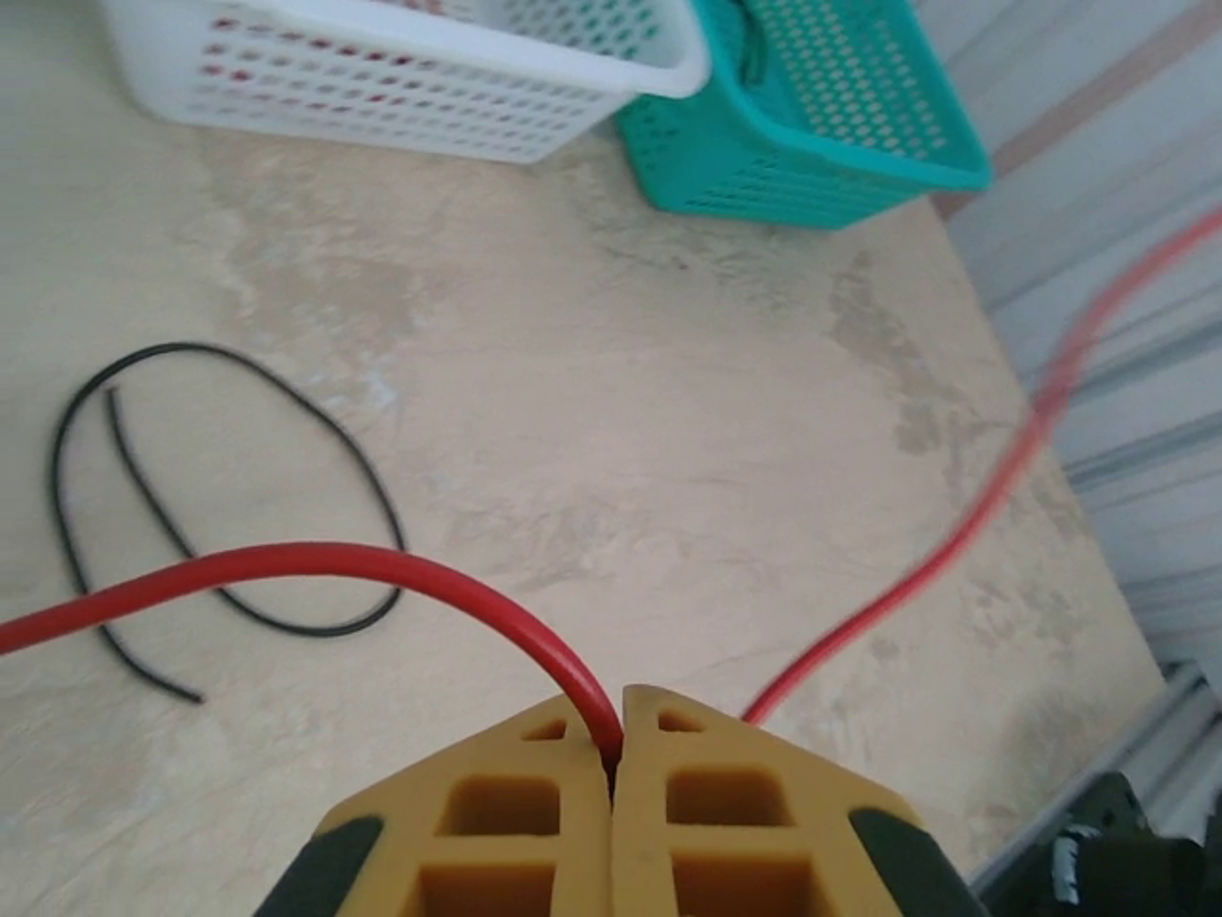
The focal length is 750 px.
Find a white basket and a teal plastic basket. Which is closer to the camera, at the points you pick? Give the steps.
White basket: at (358, 85), depth ~ 29.2 cm
Teal plastic basket: at (829, 119), depth ~ 57.3 cm
Compare the depths: 29.2 < 57.3
Closer: white basket
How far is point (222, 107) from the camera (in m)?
0.292
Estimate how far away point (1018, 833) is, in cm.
42.4
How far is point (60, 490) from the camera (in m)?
0.235
